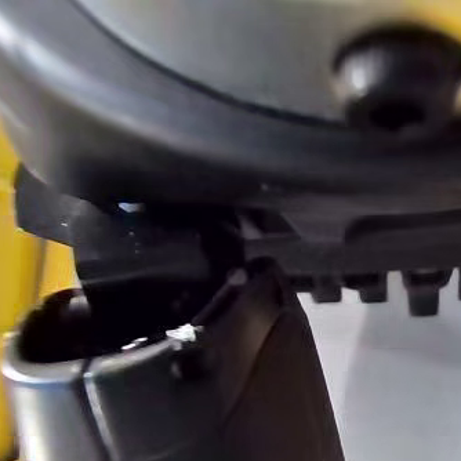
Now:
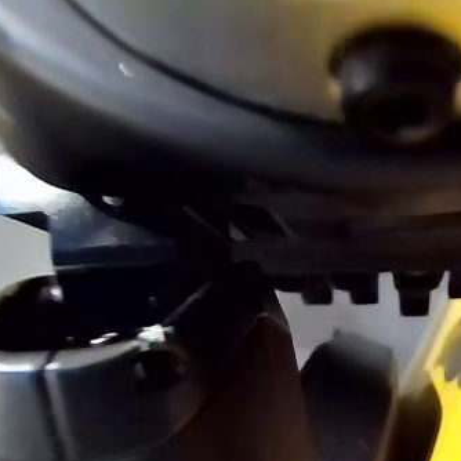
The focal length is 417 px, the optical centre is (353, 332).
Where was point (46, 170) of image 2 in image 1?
on the gripper
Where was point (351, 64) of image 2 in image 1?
on the gripper
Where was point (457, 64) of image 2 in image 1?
on the gripper
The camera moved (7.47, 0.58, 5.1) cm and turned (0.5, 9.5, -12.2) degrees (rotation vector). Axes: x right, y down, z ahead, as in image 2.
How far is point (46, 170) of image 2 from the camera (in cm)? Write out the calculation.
Same point in image 1: it moves with the camera, so can't triangulate
Depth by eye ≈ 6.2 cm
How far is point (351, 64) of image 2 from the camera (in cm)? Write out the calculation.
Same point in image 1: it moves with the camera, so can't triangulate
Depth by eye ≈ 5.0 cm
